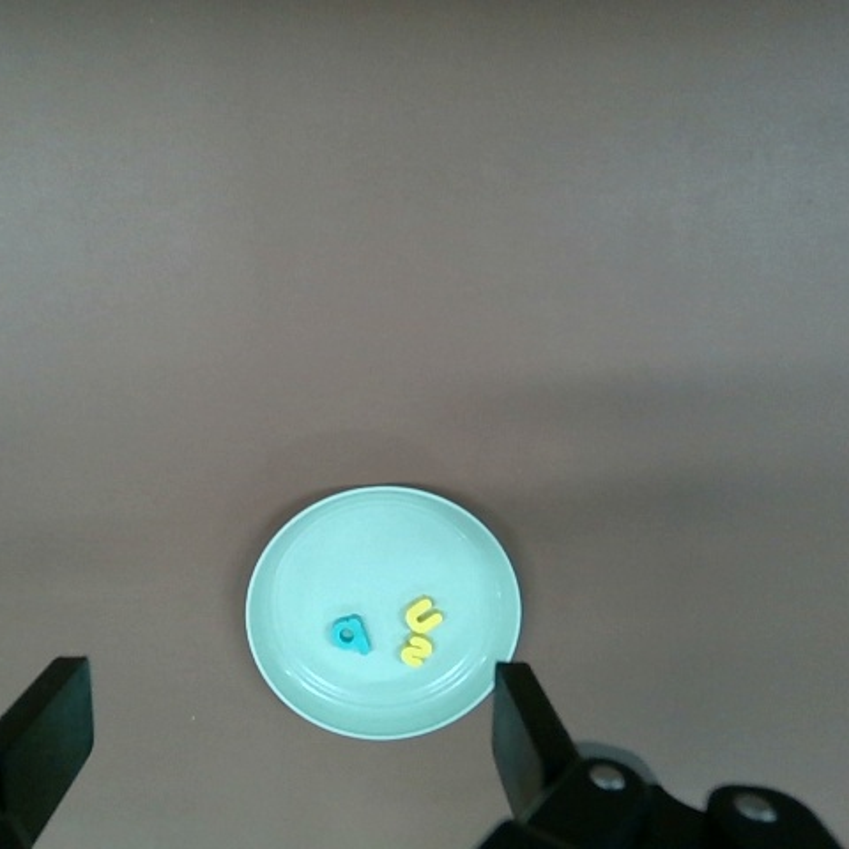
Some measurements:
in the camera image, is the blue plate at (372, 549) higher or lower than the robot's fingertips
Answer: higher
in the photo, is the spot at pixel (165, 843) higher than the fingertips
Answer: no
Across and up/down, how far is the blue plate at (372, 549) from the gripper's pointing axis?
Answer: 3.5 centimeters to the right, 6.9 centimeters down
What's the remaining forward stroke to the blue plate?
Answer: 33.3 centimeters
